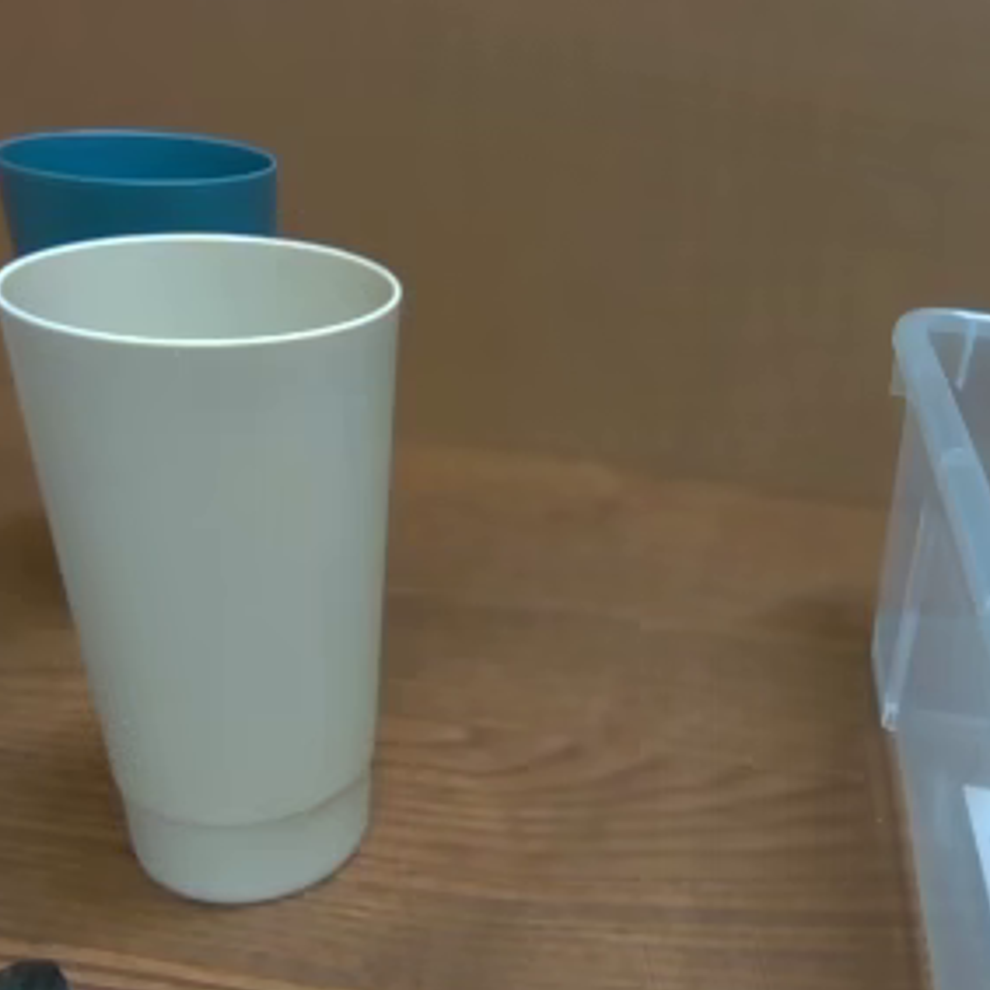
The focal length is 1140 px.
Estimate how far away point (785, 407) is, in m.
0.59
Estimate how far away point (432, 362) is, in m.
0.60
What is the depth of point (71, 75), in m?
0.54
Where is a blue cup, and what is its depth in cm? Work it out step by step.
Pixel: (162, 190)
Endpoints: (0, 196), (276, 176)
Apparent size = √((276 − 0)² + (196 − 176)²) = 277 px
Actual size ≈ 8.4 cm
Distance = focal length × actual size ÷ apparent size = 1140 × 8.4 ÷ 277 = 34.6 cm
